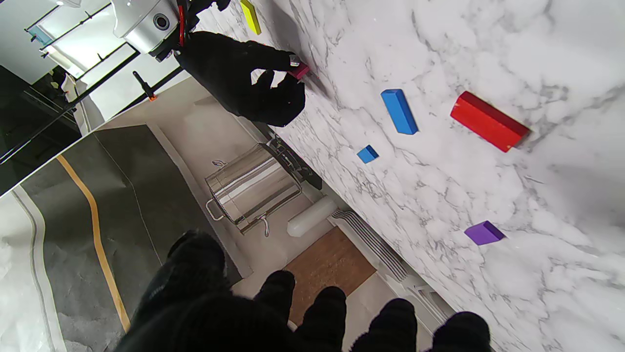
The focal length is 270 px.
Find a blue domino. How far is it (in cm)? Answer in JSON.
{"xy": [393, 97], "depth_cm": 22.4}
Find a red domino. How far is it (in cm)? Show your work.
Pixel: (487, 121)
Edge pixels: (455, 102), (518, 141)
Size in the image = sqrt((518 - 455)^2 + (141 - 102)^2) = 74 px
Real size: about 4.3 cm
Depth = focal length * real size / size in the image = 270 * 4.3 / 74 = 15.7 cm
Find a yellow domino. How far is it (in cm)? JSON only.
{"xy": [248, 15], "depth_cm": 35.2}
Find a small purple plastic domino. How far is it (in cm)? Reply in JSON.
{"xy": [482, 232], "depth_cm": 25.8}
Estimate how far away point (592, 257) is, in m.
0.176
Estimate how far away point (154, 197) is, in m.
0.906
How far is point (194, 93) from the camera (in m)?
1.081
